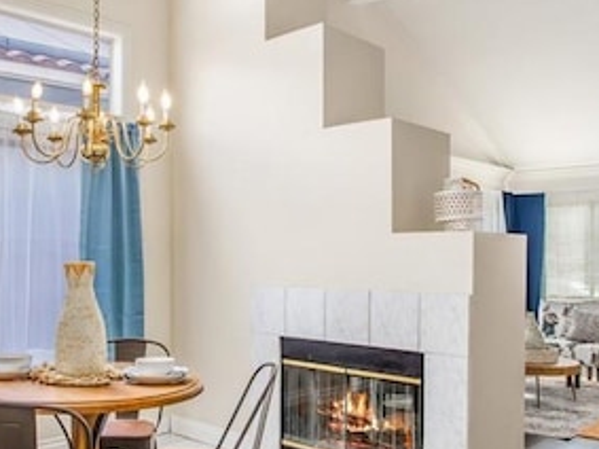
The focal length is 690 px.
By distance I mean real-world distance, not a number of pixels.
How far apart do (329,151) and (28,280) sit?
2044 millimetres

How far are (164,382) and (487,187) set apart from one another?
7387mm

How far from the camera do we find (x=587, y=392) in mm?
6926

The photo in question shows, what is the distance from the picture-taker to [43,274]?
4.35 m

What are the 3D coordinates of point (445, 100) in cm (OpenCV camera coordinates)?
(168, -143, 841)

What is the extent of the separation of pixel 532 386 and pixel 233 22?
476 centimetres

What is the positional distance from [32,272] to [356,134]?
2.19m

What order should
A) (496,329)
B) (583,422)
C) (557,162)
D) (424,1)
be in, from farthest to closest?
(557,162), (424,1), (583,422), (496,329)

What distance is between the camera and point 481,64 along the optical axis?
26.2 feet

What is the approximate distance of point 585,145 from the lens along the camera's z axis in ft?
28.5

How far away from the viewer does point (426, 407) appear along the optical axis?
3621 mm

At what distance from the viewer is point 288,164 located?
4392 millimetres

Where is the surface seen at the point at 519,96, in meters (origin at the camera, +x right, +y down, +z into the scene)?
(2.48, -1.44, 8.25)

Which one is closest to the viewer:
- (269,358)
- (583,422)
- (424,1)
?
(269,358)

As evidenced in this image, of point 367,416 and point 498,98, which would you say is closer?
point 367,416

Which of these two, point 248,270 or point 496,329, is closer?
point 496,329

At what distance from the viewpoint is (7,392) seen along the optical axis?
2428 mm

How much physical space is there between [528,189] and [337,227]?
20.9ft

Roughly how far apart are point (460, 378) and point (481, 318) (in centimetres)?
32

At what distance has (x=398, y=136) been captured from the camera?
12.8 ft

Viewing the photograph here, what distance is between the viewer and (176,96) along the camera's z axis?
16.9 ft

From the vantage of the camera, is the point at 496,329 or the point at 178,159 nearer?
the point at 496,329

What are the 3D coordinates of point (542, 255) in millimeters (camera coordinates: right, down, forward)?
(3221, 432, 9537)
